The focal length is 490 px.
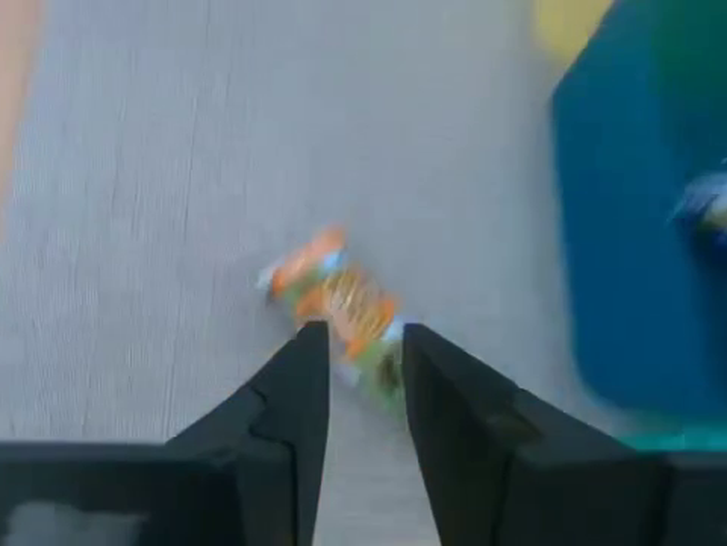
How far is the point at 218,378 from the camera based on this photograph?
0.19m

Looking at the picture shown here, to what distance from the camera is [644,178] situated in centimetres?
19.9

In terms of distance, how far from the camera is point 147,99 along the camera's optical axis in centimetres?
21.6

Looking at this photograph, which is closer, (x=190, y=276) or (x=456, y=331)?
(x=190, y=276)

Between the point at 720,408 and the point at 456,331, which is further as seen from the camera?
the point at 456,331

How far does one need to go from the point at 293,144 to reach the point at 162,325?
0.328ft

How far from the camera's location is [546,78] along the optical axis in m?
0.28

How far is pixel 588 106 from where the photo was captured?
0.776ft

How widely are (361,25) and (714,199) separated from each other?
191 millimetres

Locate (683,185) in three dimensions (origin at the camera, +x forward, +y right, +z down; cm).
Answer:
(25.7, 15.8, -4.3)

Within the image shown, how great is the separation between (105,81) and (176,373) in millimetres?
136

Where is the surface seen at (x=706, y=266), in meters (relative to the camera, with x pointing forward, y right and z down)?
(0.268, 0.175, -0.003)

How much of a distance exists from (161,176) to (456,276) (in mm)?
139

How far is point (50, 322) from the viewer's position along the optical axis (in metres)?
0.18

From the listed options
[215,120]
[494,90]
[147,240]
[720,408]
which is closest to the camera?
[720,408]

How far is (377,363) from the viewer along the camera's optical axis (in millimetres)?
191

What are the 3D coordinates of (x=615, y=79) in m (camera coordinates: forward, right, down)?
(0.218, 0.106, -0.082)

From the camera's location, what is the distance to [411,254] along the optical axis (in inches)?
9.01

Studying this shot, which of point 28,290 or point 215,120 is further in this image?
point 215,120

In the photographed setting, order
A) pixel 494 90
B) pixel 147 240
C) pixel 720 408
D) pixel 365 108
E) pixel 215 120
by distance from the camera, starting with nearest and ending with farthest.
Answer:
pixel 720 408 < pixel 147 240 < pixel 215 120 < pixel 365 108 < pixel 494 90

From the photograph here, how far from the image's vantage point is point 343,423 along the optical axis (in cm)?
20.2

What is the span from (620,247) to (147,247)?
0.639ft

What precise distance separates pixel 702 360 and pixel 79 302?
225mm
